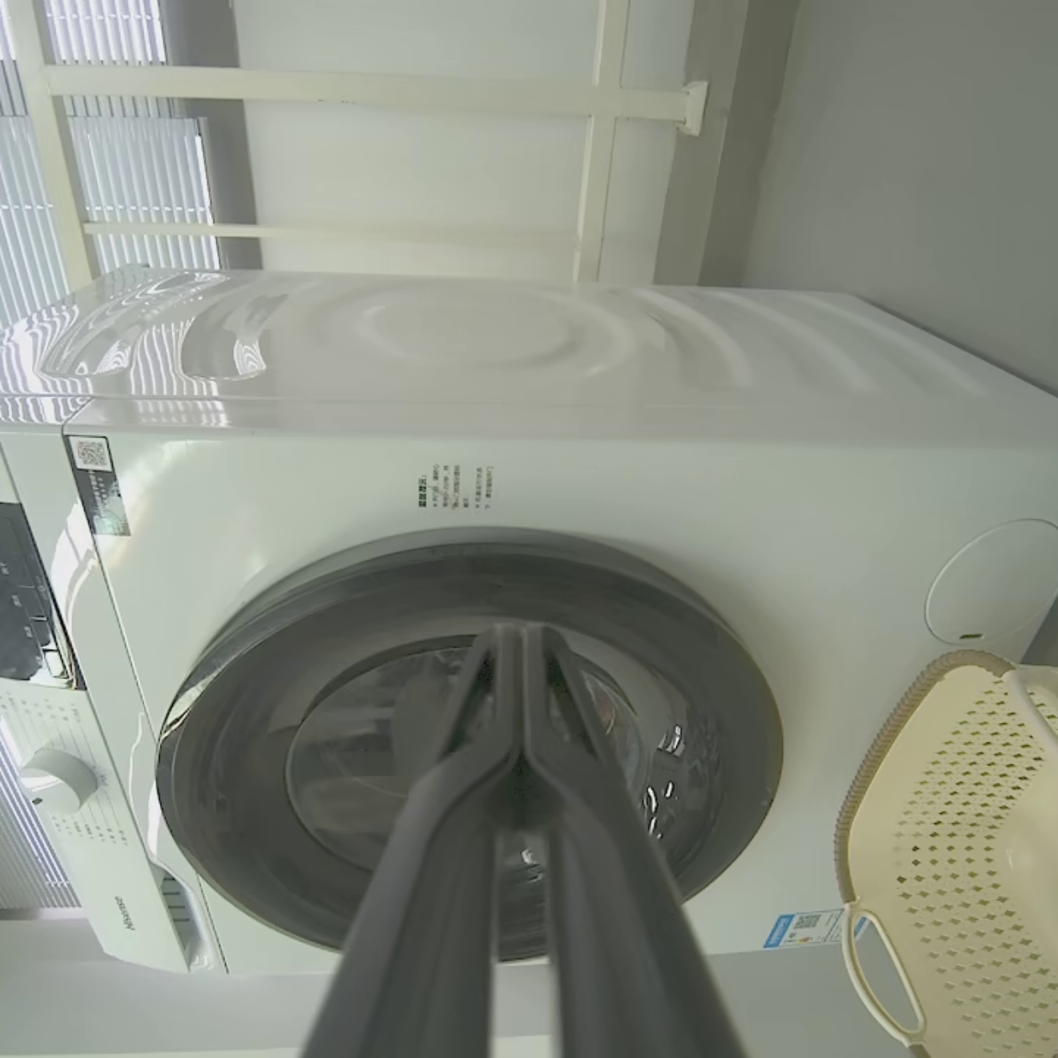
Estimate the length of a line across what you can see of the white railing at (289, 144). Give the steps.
True span ≈ 83.0 cm
Edges: (36, 144), (613, 144)
Apparent span = 613 − 36 = 577 px
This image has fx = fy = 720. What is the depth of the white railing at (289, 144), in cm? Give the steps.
Distance = focal length × true span ÷ apparent span = 720 × 83.0 ÷ 577 = 103.6 cm
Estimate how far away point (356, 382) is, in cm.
48.1
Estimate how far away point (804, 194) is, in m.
0.905
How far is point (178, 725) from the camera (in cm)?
47.5
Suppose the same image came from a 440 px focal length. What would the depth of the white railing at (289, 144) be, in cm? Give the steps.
Distance = focal length × true span ÷ apparent span = 440 × 83.0 ÷ 577 = 63.3 cm
